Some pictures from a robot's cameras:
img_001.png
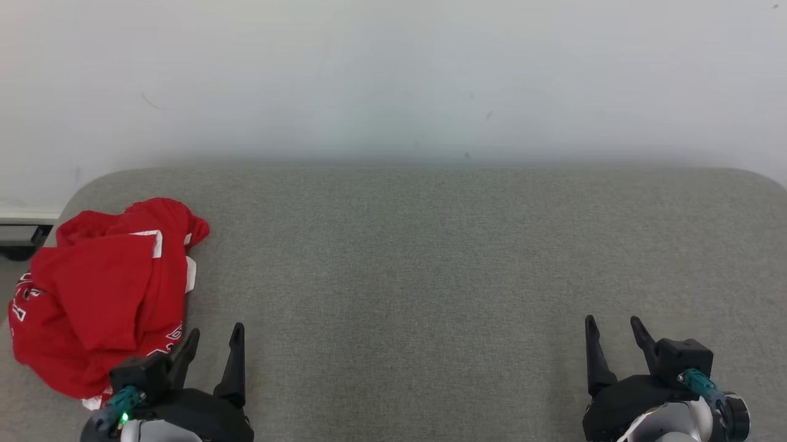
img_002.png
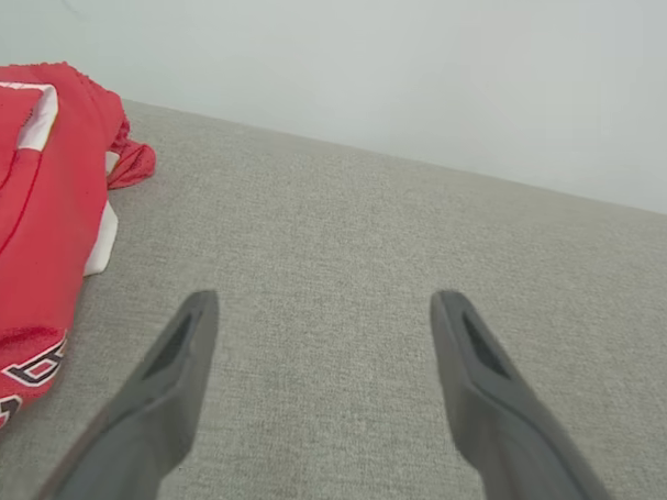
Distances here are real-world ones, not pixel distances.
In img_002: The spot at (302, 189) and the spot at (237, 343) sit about 14 cm from each other.
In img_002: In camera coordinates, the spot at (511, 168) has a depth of 62 cm.
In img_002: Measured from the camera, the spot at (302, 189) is 34 cm away.
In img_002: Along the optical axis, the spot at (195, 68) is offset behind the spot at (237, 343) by 32 cm.
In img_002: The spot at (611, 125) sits 59 cm from the camera.
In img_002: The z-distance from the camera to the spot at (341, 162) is 40 cm.
